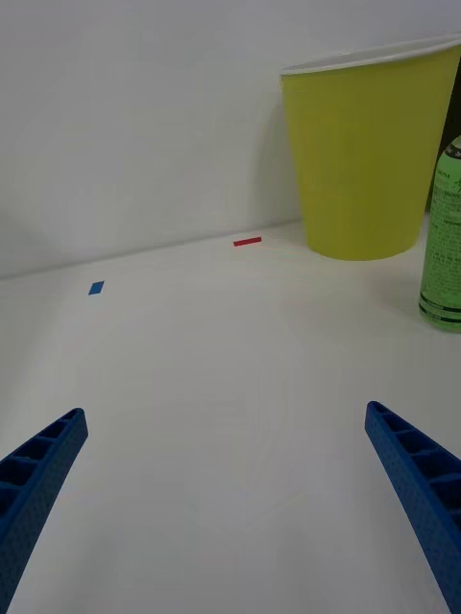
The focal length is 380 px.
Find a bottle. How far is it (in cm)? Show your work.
Location: (444, 240)
Edges: (439, 156), (439, 327)
Size in the image = 327 - 156 = 171 px
Real size ≈ 15.6 cm
Distance = focal length * real size / size in the image = 380 * 15.6 / 171 = 34.7 cm
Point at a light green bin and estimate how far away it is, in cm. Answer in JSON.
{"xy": [370, 158], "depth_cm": 41.7}
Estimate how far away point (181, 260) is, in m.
0.594
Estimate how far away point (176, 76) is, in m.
0.511
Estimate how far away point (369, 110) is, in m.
0.383
